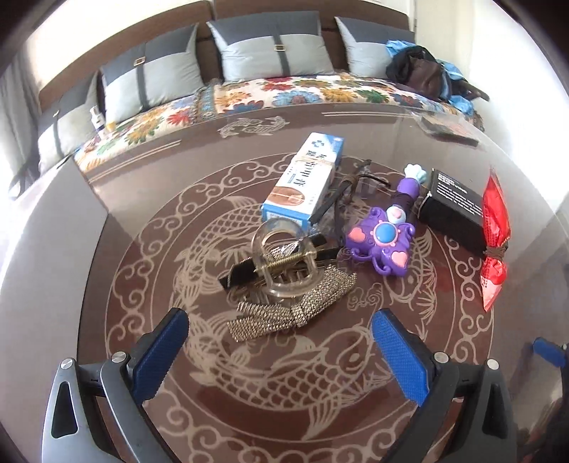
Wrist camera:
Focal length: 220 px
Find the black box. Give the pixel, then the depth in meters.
[452, 210], 0.147 meters

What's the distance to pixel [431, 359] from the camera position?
It's 0.062 meters away.

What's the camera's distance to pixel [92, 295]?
Around 0.158 meters.

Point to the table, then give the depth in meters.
[149, 249], 0.185 meters

